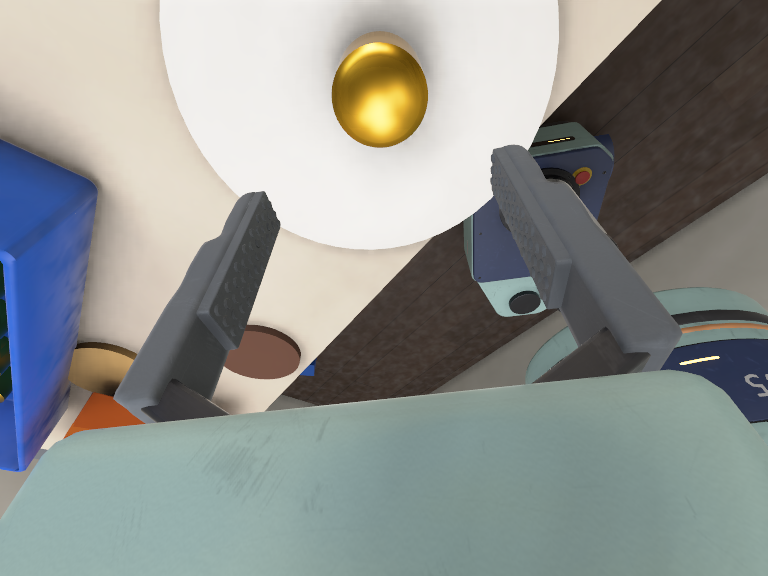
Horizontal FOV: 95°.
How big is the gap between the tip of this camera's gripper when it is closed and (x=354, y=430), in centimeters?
10.3

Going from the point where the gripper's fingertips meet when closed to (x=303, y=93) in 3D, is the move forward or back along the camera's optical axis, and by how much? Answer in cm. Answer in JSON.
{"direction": "forward", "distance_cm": 11.2}

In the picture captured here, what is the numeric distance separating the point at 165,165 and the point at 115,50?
0.08m

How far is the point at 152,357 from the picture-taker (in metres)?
0.08

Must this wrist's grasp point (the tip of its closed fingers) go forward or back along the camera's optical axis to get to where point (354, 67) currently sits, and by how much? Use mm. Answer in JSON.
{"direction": "forward", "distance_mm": 68}

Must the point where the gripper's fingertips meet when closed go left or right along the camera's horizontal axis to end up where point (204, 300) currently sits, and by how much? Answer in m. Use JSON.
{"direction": "left", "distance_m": 0.043}

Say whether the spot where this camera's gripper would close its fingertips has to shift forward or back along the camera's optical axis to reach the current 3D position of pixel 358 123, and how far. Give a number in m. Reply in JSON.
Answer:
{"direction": "forward", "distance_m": 0.089}

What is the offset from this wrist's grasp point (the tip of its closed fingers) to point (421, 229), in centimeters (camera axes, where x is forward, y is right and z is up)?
(19.1, 3.6, 1.7)

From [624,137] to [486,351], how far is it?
1.07 m

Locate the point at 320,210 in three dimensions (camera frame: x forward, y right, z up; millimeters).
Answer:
(306, -55, 67)

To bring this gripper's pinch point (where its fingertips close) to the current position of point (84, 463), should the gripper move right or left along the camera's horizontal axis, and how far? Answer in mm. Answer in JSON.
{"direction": "left", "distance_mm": 36}

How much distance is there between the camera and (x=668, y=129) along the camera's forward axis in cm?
102.0

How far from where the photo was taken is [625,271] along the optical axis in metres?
0.07

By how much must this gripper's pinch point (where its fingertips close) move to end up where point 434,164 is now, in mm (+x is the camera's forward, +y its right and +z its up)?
(148, 42, 61)

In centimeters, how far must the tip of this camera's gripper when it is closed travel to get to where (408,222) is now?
18.8

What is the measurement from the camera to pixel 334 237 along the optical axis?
326 millimetres

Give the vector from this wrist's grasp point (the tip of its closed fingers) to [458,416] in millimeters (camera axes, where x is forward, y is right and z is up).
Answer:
(-90, 10, -51)

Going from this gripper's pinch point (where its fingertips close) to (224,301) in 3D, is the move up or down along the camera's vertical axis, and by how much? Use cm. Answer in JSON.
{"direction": "down", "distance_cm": 4.0}

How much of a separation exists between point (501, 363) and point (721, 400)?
178.4cm

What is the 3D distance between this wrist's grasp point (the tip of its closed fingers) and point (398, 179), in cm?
16.5
